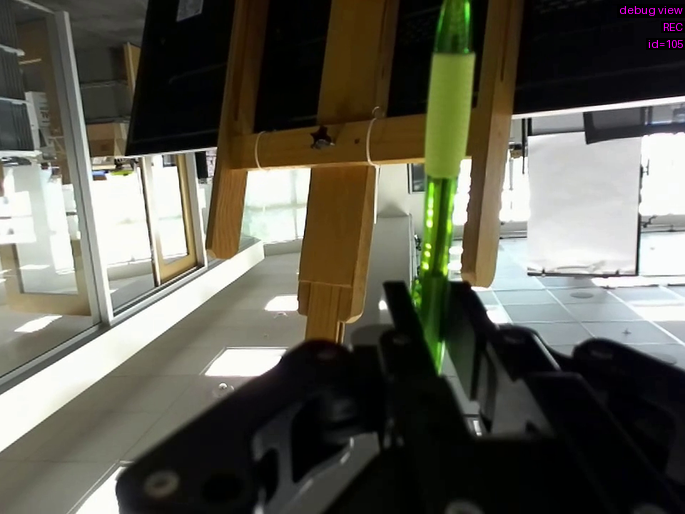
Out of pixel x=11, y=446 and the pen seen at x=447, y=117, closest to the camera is the pen seen at x=447, y=117.
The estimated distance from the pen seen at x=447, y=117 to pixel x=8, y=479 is 3.98 metres.
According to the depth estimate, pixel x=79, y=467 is 3.28 metres from the camera.
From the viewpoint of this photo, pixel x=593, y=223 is 3.29 metres away.
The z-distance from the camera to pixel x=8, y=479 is 3.20 metres.
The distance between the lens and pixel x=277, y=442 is 0.10 metres.
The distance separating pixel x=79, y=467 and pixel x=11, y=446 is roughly 0.66 metres.
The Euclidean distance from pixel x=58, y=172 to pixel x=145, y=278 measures 1.60 metres.
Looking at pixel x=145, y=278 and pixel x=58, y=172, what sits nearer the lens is pixel x=58, y=172.
